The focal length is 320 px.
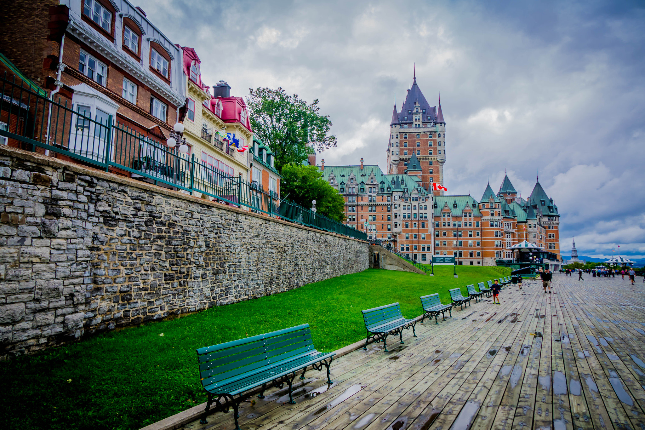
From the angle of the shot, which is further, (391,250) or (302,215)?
(391,250)

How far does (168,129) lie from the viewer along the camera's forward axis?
17.3m

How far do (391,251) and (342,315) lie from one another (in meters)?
30.6

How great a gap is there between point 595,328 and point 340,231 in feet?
57.4

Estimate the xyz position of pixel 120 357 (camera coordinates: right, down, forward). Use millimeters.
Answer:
(-3358, 2364, 5355)

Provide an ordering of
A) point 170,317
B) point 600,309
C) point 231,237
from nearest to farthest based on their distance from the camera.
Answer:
point 170,317 → point 231,237 → point 600,309

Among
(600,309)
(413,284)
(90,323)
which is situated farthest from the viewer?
(413,284)

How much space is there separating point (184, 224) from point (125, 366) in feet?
13.6

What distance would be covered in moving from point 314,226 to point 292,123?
19038 mm

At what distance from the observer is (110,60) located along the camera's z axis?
44.5ft

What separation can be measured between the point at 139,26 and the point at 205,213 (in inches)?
456

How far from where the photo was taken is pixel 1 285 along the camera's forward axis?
15.9 ft

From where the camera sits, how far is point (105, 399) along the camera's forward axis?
4.13 m

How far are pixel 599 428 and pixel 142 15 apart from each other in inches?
797

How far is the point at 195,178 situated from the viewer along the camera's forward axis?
10133 millimetres

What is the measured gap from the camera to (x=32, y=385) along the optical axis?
4.25 metres

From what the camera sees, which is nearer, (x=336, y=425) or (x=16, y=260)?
(x=336, y=425)

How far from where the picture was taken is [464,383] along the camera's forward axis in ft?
17.4

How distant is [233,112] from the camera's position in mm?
23781

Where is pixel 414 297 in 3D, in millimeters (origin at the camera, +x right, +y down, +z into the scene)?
(4653, 4167, 16250)

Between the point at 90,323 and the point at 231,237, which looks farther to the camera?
the point at 231,237

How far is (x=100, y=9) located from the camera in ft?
43.4

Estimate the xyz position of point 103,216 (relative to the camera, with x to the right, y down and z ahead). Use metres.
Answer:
(-4.43, 0.04, 6.52)
